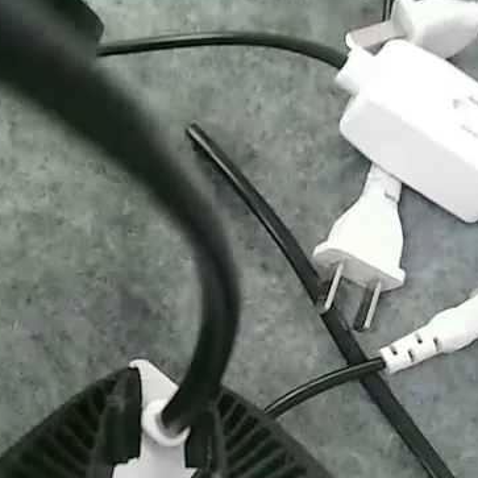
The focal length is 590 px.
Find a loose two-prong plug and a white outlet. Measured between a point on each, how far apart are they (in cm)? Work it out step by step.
Loose two-prong plug: pixel (362, 253), depth ~ 15.9 cm
White outlet: pixel (435, 127), depth ~ 15.2 cm
Gap in the image plane ~ 3.6 cm
Depth gap = 15.9 - 15.2 = 0.7 cm
Total distance = sqrt(gap in the image plane**2 + depth gap**2) = sqrt(3.6**2 + 0.7**2) = 3.7 cm
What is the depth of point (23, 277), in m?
0.169
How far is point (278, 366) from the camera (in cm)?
16.7
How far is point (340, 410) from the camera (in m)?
0.166
